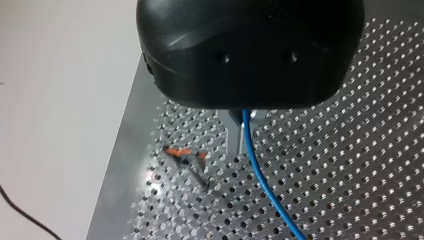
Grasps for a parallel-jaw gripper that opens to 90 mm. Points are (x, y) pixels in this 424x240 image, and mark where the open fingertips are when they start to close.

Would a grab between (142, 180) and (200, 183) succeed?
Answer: No

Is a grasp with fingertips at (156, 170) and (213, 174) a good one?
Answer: No

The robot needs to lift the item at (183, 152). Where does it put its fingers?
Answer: [[184, 174], [188, 144]]

